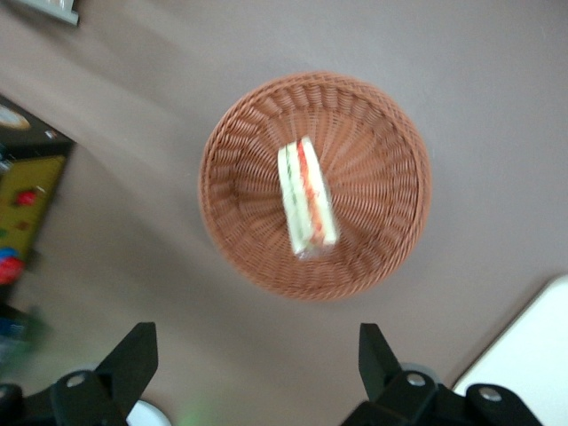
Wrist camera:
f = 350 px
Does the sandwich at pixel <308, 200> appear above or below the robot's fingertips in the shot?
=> In the shot, the sandwich at pixel <308, 200> is above the robot's fingertips.
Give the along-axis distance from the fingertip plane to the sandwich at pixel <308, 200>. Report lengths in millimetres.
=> Still 236 mm.
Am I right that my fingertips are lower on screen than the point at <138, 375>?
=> No.
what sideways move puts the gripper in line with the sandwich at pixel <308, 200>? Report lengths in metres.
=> Roughly 0.04 m to the right for the sandwich at pixel <308, 200>.
